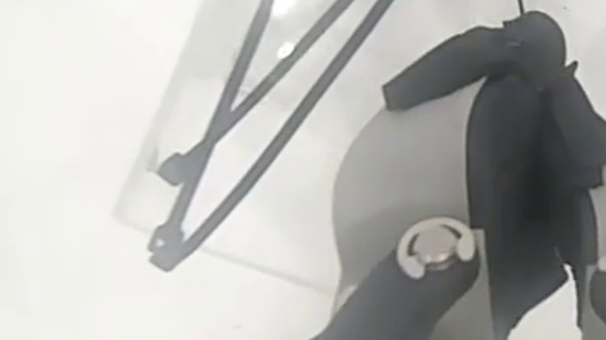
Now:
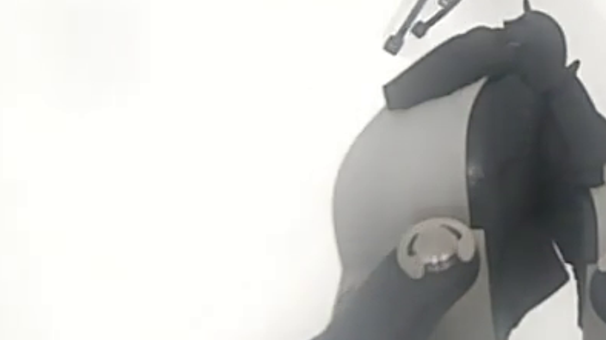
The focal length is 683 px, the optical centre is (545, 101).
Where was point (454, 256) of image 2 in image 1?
moved
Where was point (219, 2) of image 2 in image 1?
out of view
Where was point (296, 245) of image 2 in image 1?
out of view
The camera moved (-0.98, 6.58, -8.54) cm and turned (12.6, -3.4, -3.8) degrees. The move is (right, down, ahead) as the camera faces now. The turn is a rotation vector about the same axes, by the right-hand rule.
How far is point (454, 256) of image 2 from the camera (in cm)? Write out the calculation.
Match in image 1: it moved, so can't triangulate
Estimated depth ≈ 9.5 cm
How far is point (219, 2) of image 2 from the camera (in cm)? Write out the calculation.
Match in image 1: out of view, so can't triangulate
Estimated depth ≈ 24.3 cm
